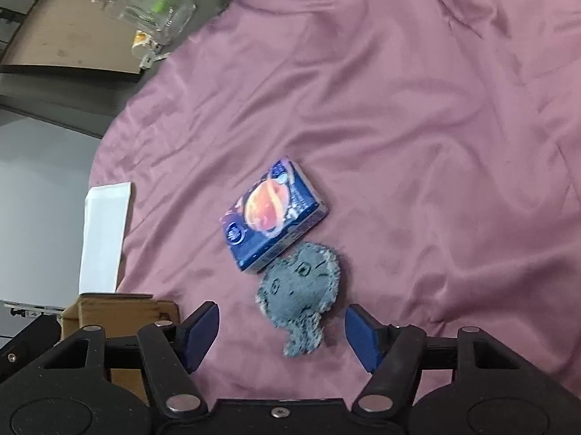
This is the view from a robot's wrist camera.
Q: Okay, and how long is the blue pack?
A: I'd put the blue pack at 72 mm.
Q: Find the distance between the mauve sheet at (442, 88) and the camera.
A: 166 mm, roughly.
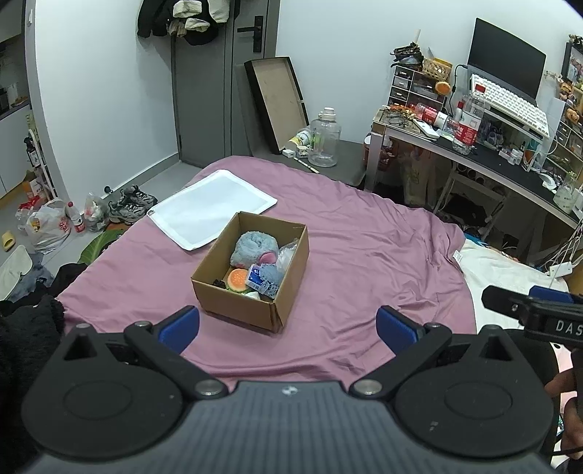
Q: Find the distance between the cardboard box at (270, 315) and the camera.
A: 415 mm, roughly.
